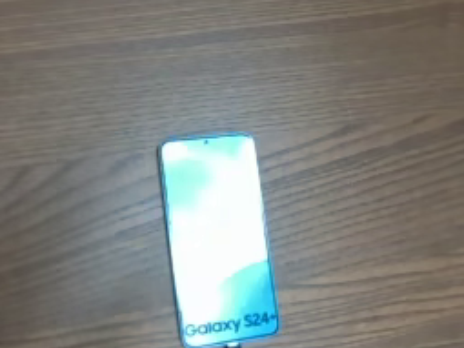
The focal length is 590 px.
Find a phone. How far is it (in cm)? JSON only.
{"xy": [213, 194], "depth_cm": 45.9}
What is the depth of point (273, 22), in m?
0.505
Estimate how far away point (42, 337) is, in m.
0.422
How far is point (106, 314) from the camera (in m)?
0.434
